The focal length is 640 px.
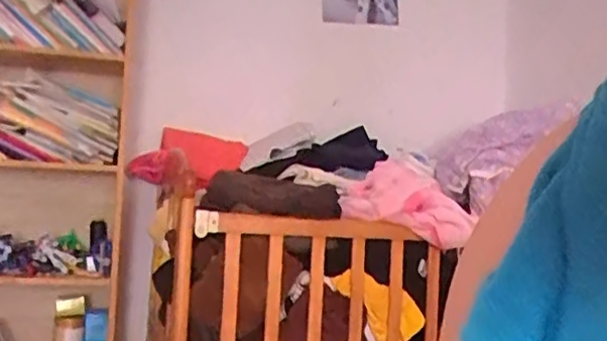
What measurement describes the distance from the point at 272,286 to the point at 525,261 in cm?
111.7

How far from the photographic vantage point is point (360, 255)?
1.357 m

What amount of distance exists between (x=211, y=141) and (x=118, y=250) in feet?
1.342

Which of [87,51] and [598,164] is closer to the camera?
[598,164]

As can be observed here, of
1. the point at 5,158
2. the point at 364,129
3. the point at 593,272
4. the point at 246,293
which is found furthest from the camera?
the point at 364,129

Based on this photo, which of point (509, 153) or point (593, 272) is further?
point (509, 153)

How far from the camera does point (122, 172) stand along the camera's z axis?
172.6 centimetres

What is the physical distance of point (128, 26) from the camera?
1.649 meters

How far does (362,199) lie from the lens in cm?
140.2

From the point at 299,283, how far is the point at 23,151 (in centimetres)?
80.3

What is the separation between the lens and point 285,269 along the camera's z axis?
130.8 centimetres

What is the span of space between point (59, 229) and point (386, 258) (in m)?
1.195

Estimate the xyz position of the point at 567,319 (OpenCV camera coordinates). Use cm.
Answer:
(8.5, 4.8, 20.7)

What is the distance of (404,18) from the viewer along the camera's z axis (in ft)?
7.375

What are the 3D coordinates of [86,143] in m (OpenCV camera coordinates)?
(-0.548, -0.067, 1.613)

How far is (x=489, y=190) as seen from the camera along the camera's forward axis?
1.596 m

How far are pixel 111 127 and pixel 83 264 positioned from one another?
13.93 inches

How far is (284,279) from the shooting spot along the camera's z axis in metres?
1.312

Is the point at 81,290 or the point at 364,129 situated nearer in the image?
the point at 81,290

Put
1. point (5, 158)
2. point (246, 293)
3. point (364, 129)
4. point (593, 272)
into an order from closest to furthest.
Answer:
1. point (593, 272)
2. point (246, 293)
3. point (5, 158)
4. point (364, 129)

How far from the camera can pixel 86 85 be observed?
5.697 feet

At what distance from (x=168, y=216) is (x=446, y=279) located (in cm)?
69.5

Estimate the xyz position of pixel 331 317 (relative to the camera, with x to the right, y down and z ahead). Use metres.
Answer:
(0.058, 0.306, 1.333)
